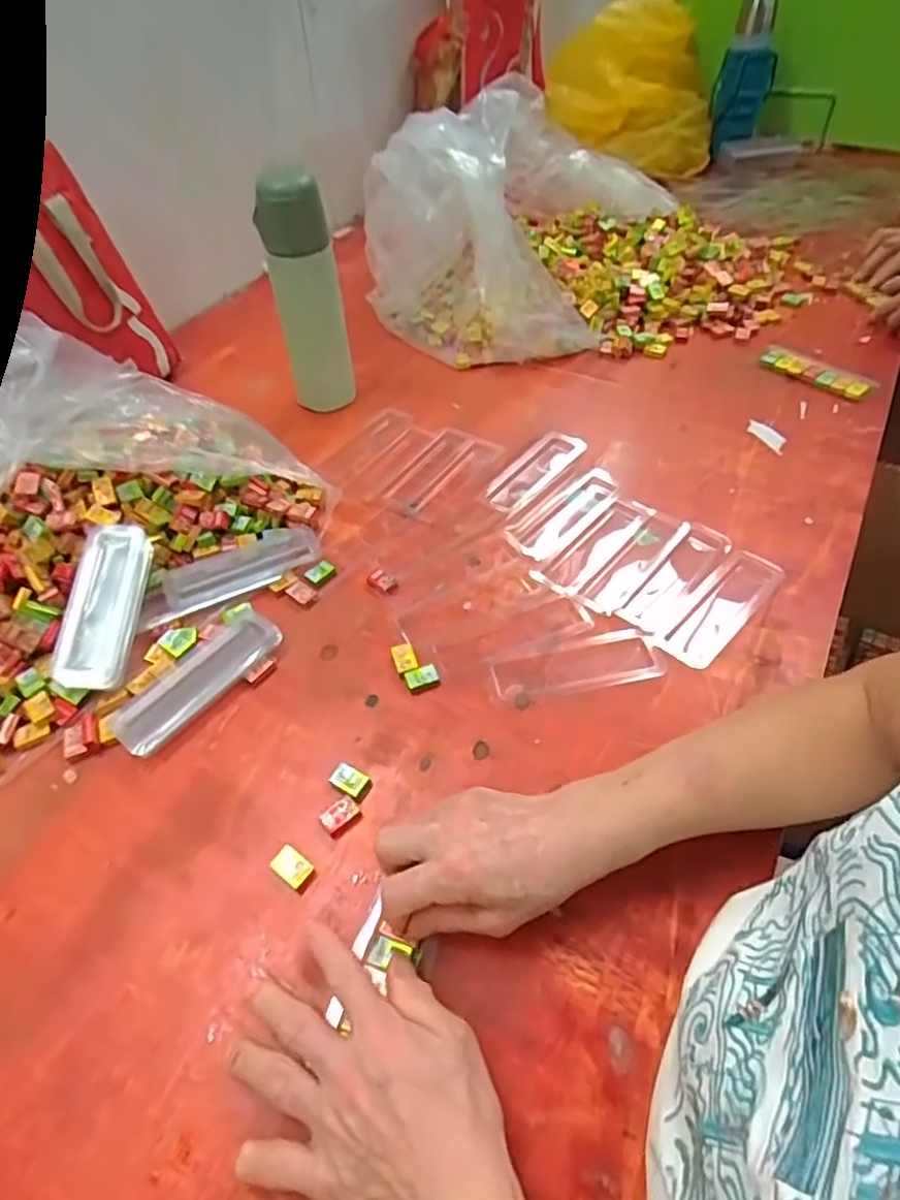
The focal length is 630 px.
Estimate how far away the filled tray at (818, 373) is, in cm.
72.5
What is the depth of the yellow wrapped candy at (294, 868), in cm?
40.2
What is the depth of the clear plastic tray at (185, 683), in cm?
50.3
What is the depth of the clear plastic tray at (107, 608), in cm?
51.8
